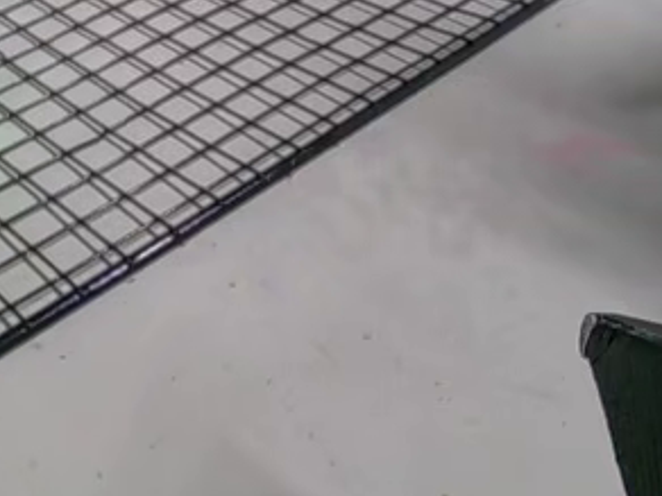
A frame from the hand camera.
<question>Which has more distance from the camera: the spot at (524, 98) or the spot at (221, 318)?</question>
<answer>The spot at (524, 98)</answer>
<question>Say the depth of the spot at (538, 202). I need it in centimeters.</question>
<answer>19.5 centimeters</answer>
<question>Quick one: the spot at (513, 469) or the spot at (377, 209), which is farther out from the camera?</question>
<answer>The spot at (377, 209)</answer>
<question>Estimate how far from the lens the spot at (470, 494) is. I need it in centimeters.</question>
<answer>14.3 centimeters</answer>
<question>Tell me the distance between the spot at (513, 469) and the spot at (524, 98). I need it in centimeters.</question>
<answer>10.6 centimeters</answer>
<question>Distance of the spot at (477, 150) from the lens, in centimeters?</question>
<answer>20.9 centimeters</answer>
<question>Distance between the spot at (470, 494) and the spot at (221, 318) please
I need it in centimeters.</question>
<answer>5.7 centimeters</answer>
